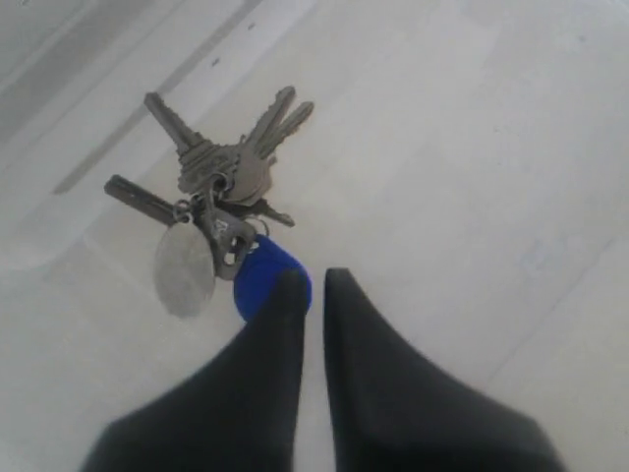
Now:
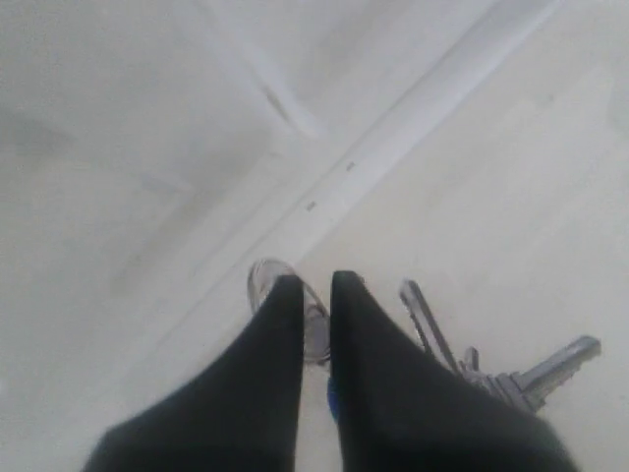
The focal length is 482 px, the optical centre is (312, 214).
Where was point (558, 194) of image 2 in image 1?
[427, 53]
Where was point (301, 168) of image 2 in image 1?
[202, 25]
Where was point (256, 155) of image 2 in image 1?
[154, 10]
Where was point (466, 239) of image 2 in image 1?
[354, 92]
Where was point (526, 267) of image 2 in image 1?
[401, 115]
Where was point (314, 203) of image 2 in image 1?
[217, 59]
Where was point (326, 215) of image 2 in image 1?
[229, 71]
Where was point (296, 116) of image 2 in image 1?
out of view
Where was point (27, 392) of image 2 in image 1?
out of view
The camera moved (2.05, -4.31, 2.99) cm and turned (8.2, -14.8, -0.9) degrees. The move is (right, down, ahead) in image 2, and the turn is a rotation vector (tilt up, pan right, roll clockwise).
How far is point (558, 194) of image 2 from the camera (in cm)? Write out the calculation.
Same point in image 1: (427, 53)
Lens distortion: small
Without the rotation = (427, 53) rotated by (-8.2, 14.8, 0.9) degrees = (565, 118)
Disparity in y = 118 − 194 = -76 px
Pixels from centre = 118 − 214 = -96 px
Depth = (focal length × move down − pixels from centre × move ahead) ÷ disparity = (482 × (-4.31) − (-96) × 2.99) ÷ (-76) = (-2077.42 − (-287.04)) ÷ (-76) = -1790.38 ÷ (-76) = 23.6 cm
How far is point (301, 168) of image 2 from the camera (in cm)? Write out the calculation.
Same point in image 1: (202, 25)
Lens distortion: small
Without the rotation = (202, 25) rotated by (-8.2, 14.8, 0.9) degrees = (333, 104)
Disparity in y = 104 − 168 = -64 px
Pixels from centre = 104 − 214 = -110 px
Depth = (focal length × move down − pixels from centre × move ahead) ÷ disparity = (482 × (-4.31) − (-110) × 2.99) ÷ (-64) = (-2077.42 − (-328.9)) ÷ (-64) = -1748.52 ÷ (-64) = 27.3 cm
